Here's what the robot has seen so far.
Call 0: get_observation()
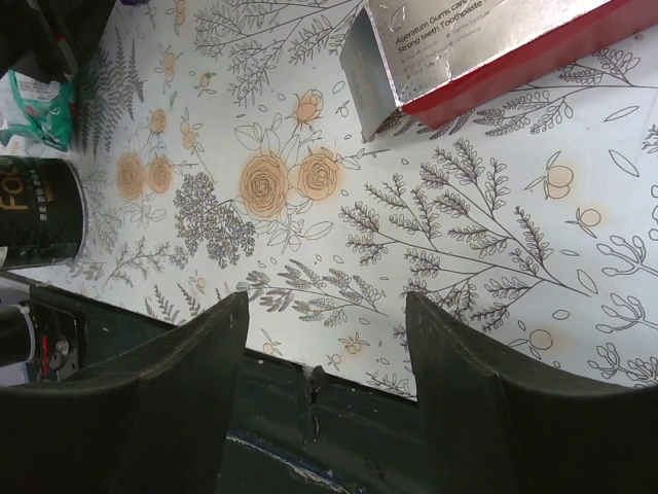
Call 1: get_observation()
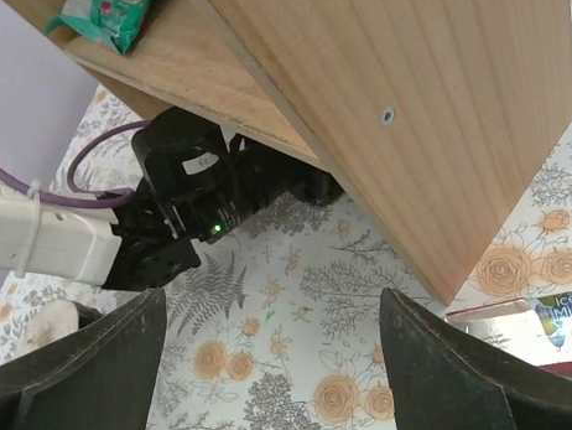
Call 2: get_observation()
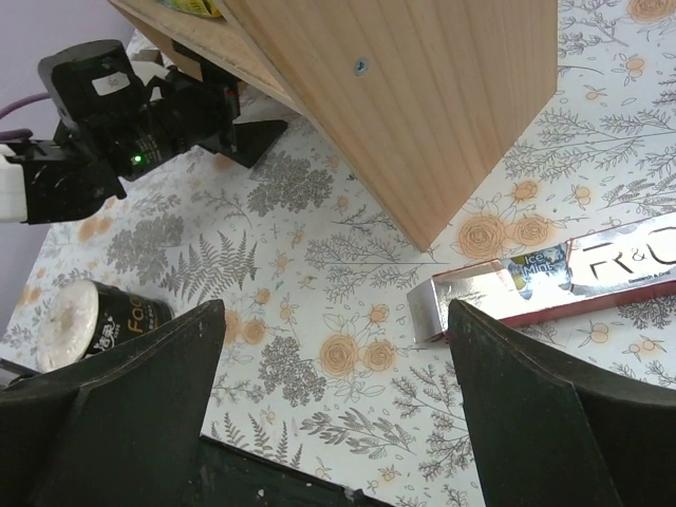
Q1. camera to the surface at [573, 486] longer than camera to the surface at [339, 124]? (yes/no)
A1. No.

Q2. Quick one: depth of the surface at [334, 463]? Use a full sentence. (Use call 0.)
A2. The estimated depth of the surface at [334, 463] from the camera is 24.2 centimetres.

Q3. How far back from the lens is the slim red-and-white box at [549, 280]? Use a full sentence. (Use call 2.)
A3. The slim red-and-white box at [549, 280] sits 29.8 centimetres from the camera.

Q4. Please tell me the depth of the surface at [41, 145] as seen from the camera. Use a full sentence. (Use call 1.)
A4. The camera sees the surface at [41, 145] at a depth of 85.5 centimetres.

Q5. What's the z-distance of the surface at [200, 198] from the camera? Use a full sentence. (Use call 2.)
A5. The range from the camera to the surface at [200, 198] is 56.5 centimetres.

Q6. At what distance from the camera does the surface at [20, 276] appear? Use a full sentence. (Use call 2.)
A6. The estimated depth of the surface at [20, 276] from the camera is 71.8 centimetres.

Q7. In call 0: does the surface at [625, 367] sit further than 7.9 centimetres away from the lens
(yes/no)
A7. Yes.

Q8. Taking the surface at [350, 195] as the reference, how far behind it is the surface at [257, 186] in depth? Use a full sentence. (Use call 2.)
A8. The depth of the surface at [257, 186] exceeds that of the surface at [350, 195] by 7.0 centimetres.

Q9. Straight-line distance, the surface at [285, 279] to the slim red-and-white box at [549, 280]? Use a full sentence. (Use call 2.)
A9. The surface at [285, 279] and the slim red-and-white box at [549, 280] are 26.2 centimetres apart.

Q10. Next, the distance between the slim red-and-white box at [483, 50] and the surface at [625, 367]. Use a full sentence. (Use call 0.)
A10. The slim red-and-white box at [483, 50] and the surface at [625, 367] are 13.3 centimetres apart.

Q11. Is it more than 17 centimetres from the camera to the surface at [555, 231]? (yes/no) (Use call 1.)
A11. Yes.

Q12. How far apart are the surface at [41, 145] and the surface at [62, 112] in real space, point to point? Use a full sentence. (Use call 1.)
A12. The distance of the surface at [41, 145] from the surface at [62, 112] is about 7.8 centimetres.

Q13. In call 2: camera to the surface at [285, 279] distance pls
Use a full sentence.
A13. The distance from the camera to the surface at [285, 279] is 45.4 centimetres.

